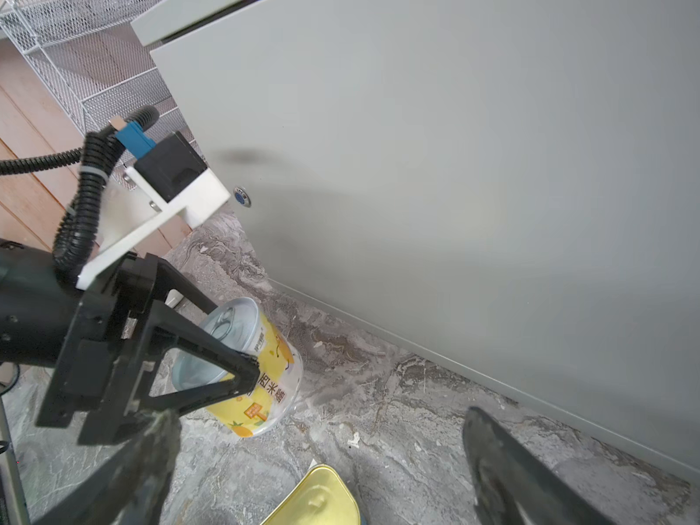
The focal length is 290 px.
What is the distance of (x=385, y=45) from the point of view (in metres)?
0.155

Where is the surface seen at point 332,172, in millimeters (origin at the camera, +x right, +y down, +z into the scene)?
(-15, -69, 236)

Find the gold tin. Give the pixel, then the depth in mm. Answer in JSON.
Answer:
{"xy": [314, 498], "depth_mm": 233}

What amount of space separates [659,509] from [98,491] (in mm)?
345

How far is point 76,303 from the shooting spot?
0.448 ft

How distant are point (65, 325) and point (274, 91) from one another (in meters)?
0.191

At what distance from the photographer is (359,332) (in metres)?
0.387

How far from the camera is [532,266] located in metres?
0.195

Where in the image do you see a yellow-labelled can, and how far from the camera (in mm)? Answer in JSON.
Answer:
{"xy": [276, 368], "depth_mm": 203}

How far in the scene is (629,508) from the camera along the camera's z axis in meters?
0.240

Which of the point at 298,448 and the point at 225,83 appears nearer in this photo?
the point at 225,83

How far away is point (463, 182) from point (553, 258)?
0.065 m

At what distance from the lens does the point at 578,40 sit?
12.0 centimetres

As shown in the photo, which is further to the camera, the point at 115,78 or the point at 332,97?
the point at 115,78

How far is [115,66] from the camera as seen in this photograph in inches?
20.91

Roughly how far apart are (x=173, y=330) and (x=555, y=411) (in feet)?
1.020

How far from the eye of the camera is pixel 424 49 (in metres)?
0.147

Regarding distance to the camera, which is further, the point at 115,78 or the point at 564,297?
the point at 115,78

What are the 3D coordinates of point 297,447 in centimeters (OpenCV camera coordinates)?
(-5.6, 18.0, 30.6)
